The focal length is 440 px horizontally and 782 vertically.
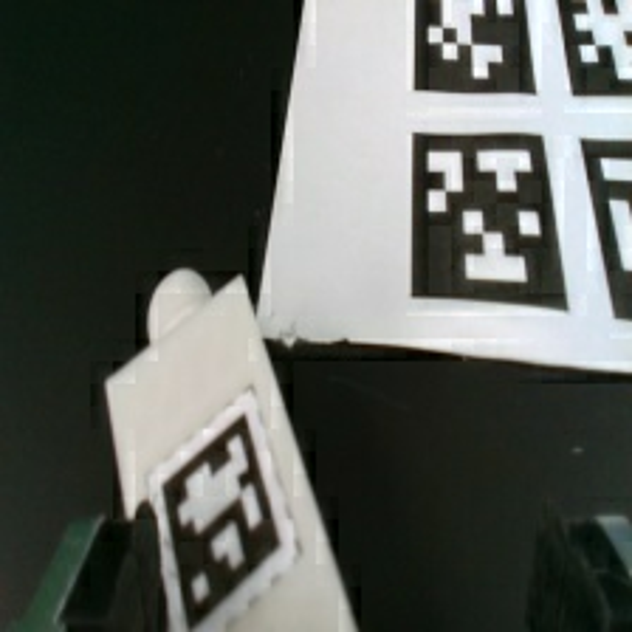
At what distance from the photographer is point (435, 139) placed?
17.2 cm

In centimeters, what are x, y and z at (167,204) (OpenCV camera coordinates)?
(-5.9, -2.3, 17.4)

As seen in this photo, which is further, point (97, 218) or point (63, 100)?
point (63, 100)

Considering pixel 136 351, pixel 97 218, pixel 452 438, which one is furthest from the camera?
pixel 97 218

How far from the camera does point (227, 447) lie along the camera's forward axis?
9.8cm

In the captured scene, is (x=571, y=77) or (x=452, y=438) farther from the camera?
(x=571, y=77)

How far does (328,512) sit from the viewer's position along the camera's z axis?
124 mm

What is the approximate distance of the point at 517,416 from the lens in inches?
5.11

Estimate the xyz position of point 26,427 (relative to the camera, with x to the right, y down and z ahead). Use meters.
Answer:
(-0.095, 0.021, 0.144)

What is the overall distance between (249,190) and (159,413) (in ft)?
0.265

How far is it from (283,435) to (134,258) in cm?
9.4

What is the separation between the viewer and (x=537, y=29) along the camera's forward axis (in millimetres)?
190

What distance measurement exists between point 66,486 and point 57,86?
0.124 meters

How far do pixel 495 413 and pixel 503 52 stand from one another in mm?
100

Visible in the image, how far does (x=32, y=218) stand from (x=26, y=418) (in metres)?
0.056

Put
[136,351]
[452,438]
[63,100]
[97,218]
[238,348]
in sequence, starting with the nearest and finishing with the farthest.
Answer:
[238,348] → [452,438] → [136,351] → [97,218] → [63,100]

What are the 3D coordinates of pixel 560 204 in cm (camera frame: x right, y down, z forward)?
(8.3, -2.1, 15.6)

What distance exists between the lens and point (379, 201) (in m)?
0.163

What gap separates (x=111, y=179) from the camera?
0.596 ft

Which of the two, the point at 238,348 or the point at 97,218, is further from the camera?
the point at 97,218

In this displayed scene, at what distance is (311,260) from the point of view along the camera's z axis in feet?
0.513

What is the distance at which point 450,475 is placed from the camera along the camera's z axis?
4.93 inches

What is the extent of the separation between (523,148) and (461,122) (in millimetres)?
23
